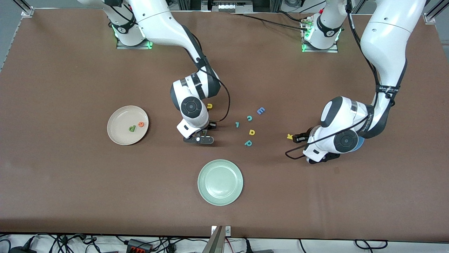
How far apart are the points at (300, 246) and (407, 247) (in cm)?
44.8
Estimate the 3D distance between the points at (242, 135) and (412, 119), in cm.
84.6
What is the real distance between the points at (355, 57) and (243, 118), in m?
0.705
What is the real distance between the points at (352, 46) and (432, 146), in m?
0.627
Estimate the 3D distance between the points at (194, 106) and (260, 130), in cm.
46.5
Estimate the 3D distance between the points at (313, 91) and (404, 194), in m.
0.611
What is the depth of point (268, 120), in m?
1.129
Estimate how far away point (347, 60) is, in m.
1.237
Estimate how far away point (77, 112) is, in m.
1.140
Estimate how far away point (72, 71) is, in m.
1.217
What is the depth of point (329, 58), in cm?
123.7
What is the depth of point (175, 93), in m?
0.788
